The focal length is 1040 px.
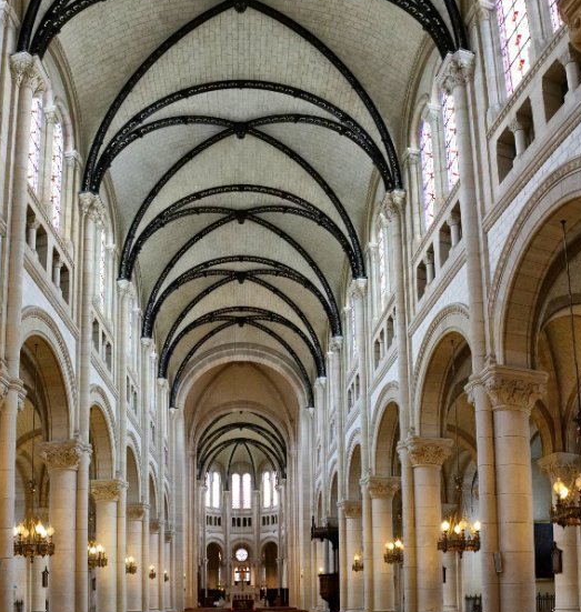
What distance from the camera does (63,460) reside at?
26017 millimetres

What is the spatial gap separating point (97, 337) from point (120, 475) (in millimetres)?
5473

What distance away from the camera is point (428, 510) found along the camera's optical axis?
26.6 m

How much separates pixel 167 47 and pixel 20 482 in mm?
24298

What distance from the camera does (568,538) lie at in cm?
2926

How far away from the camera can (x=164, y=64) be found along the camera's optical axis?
28.4m

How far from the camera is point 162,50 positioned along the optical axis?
26967 mm

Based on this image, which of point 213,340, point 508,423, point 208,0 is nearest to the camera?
point 508,423

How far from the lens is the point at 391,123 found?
2799 centimetres

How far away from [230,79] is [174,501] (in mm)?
33698

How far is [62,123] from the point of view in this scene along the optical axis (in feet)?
86.1

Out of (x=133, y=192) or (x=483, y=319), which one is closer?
(x=483, y=319)

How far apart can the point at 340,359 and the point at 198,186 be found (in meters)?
9.90

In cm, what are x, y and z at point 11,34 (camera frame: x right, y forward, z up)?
(-564, 2028, 545)

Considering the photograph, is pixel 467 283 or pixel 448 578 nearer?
pixel 467 283

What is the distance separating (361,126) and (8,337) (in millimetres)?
13999

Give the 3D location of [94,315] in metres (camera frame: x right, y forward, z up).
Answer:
(-5.67, 30.12, -0.29)

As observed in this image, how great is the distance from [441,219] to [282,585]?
59704 millimetres

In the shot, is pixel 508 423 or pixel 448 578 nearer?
pixel 508 423

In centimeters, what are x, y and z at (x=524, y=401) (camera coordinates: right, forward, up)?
(427, 1958, -171)

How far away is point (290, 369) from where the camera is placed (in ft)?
197

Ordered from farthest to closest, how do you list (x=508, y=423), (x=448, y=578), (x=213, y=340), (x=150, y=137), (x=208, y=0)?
(x=213, y=340), (x=448, y=578), (x=150, y=137), (x=208, y=0), (x=508, y=423)

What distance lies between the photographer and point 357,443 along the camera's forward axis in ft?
125
